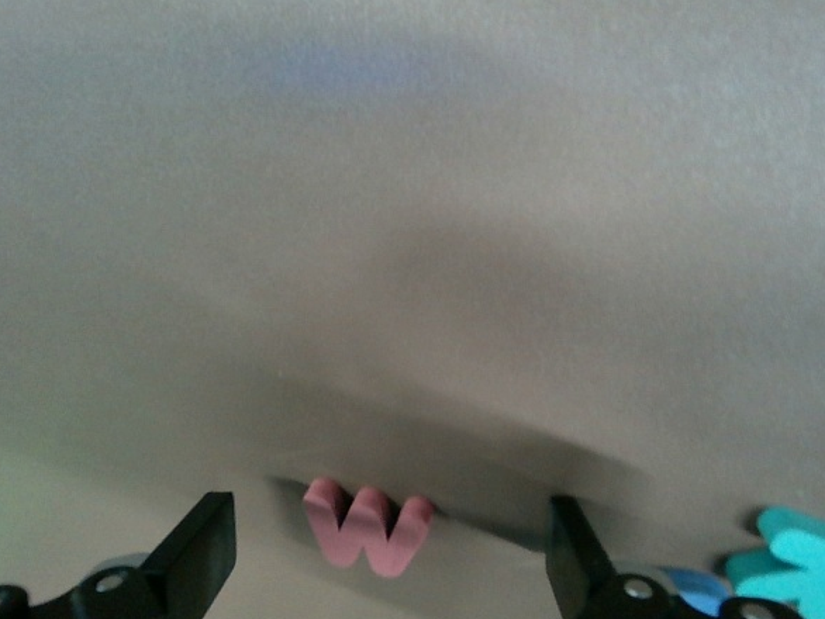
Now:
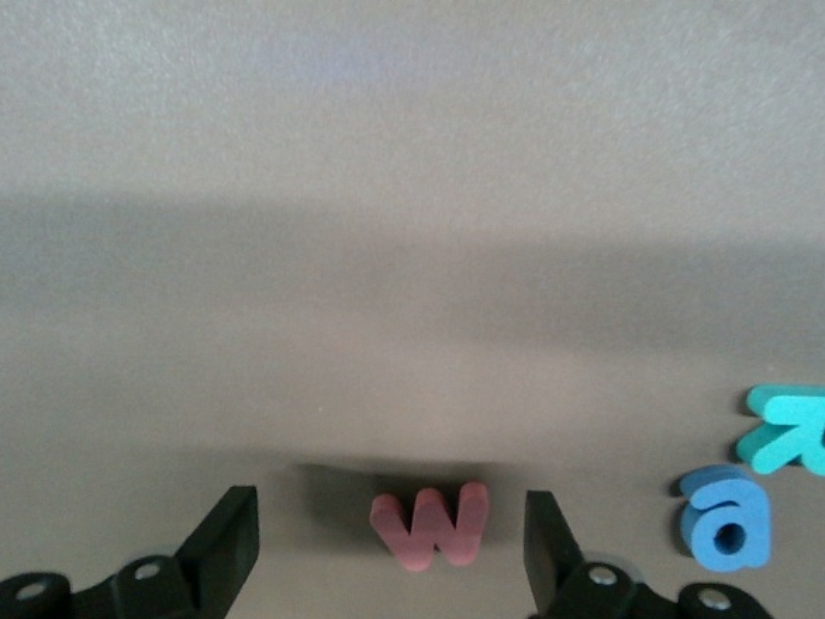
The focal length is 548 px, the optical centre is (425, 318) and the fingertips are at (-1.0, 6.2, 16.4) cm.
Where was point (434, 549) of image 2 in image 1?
[361, 552]
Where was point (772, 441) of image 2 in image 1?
[770, 572]
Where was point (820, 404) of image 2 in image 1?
out of view
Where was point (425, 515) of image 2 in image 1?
[361, 516]
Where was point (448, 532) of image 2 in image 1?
[380, 540]
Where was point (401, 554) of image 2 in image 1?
[326, 546]
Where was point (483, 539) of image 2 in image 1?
[416, 556]
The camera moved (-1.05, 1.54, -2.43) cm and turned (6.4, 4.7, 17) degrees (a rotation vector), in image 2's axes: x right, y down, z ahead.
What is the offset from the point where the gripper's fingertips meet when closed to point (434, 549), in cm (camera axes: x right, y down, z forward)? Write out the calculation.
Same point in image 1: (361, 552)
Lens distortion: small
Without the rotation = (361, 552) rotated by (-6.4, -4.7, -17) degrees = (396, 646)
Disparity in y = 646 - 549 = 97 px
Pixels from centre = 646 - 318 = 328 px
Depth = (focal length * move down - pixels from centre * move ahead) / disparity = (548 * 1.54 - 328 * (-2.43)) / 97 = (843.92 - (-797.04)) / 97 = 1640.96 / 97 = 16.9 cm
Right of the camera = (x - centre x) * depth / focal length = (434 - 425) * 16.9 / 548 = 0.3 cm
Down from the camera = (y - centre y) * depth / focal length = (549 - 318) * 16.9 / 548 = 7.1 cm
From the fingertips = (right, down, depth) - fingertips = (0.3, 7.1, 16.9) - (-1.0, 6.2, 16.4) = (1.3, 0.9, 0.5) cm
Would closing now pinch that exact spot? maybe
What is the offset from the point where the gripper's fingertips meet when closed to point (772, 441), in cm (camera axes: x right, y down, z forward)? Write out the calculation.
Same point in image 1: (770, 572)
Lens distortion: small
Without the rotation = (770, 572) rotated by (-6.4, -4.7, -17) degrees = (792, 526)
Disparity in y = 526 - 441 = 85 px
Pixels from centre = 526 - 318 = 208 px
Depth = (focal length * move down - pixels from centre * move ahead) / disparity = (548 * 1.54 - 208 * (-2.43)) / 85 = (843.92 - (-505.44)) / 85 = 1349.36 / 85 = 15.9 cm
Right of the camera = (x - centre x) * depth / focal length = (772 - 425) * 15.9 / 548 = 10.1 cm
Down from the camera = (y - centre y) * depth / focal length = (441 - 318) * 15.9 / 548 = 3.6 cm
From the fingertips = (right, down, depth) - fingertips = (10.1, 3.6, 15.9) - (-1.0, 6.2, 16.4) = (11.1, -2.6, -0.5) cm
Would closing now pinch that exact spot? no
